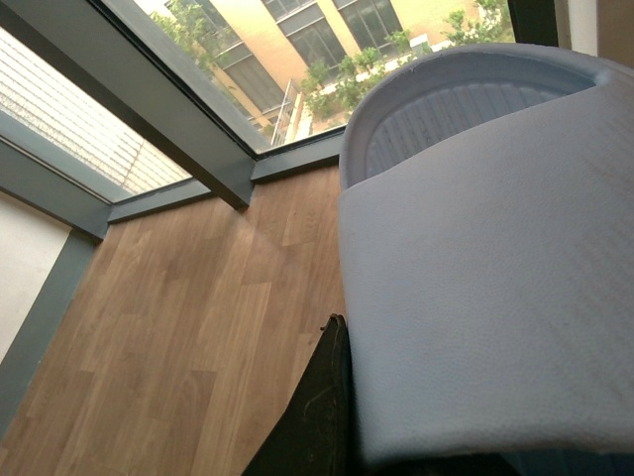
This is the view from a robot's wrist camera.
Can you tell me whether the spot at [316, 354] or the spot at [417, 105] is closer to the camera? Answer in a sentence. The nearer one is the spot at [316, 354].
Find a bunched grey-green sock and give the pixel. I'd need a view that shows the bunched grey-green sock, and this one doesn't.
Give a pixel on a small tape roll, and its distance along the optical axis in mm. I'd need a view that shows the small tape roll, and this one doesn't.
